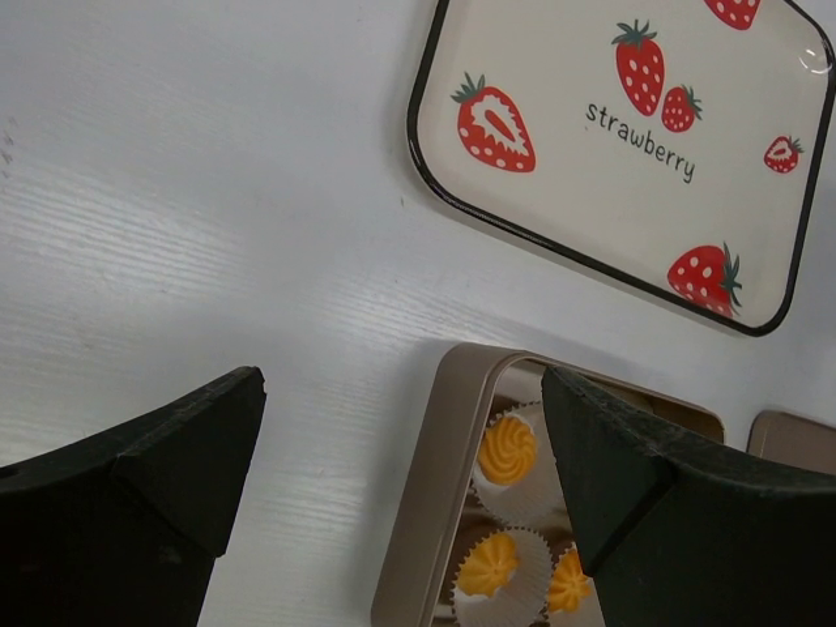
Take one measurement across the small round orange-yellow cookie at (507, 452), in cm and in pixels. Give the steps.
True span: about 4.1 cm
Endpoints: (497, 484), (518, 420)
Apparent span = sqrt((518 - 497)^2 + (484 - 420)^2) = 67 px
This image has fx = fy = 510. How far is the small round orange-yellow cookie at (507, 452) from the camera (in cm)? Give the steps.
Distance = focal length * true span / apparent span = 510 * 4.1 / 67 = 31.2 cm
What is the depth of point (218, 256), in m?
0.25
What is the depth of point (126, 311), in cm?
23.4
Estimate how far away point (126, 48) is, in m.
0.23
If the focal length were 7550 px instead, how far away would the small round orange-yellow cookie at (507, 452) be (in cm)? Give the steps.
Distance = focal length * true span / apparent span = 7550 * 4.1 / 67 = 462.0 cm
